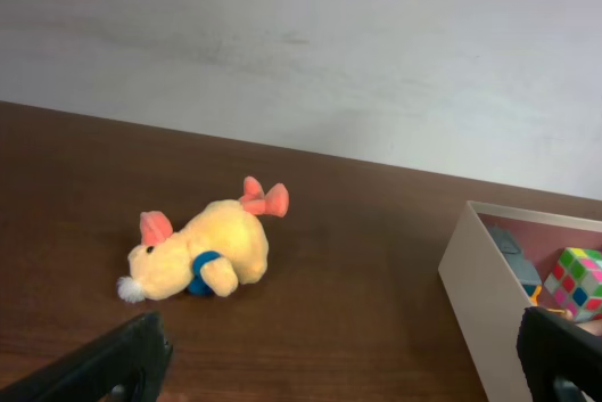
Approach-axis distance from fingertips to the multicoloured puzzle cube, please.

around 8.4 inches

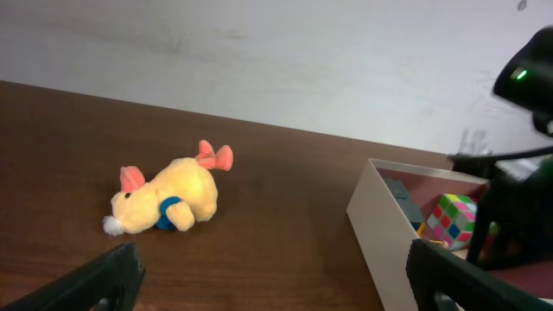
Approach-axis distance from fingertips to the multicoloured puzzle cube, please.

around 9.2 inches

